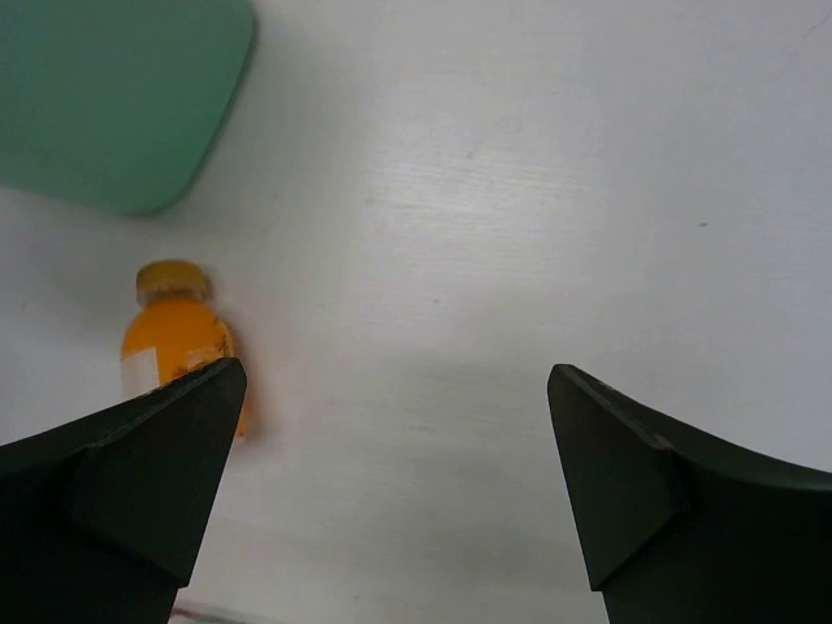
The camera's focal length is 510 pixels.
the orange bottle at <177, 334> left/right of gripper ... Left.
the orange bottle at <177, 334> forward offset from the fingertips along the approach axis ... 3.7 inches.
